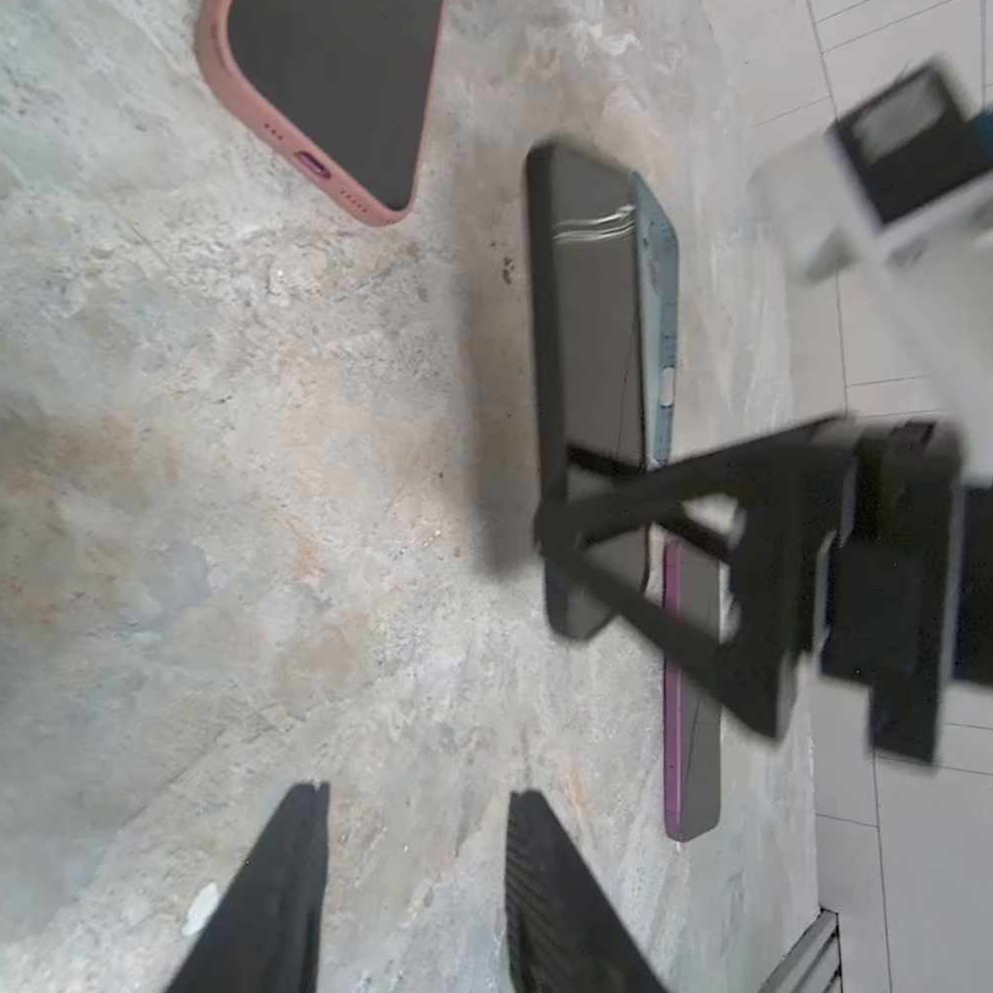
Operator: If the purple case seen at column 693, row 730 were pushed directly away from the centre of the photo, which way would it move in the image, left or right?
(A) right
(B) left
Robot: A
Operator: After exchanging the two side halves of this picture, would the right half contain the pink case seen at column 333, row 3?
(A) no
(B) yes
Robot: B
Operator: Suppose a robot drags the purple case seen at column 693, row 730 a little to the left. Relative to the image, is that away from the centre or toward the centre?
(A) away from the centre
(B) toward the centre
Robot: B
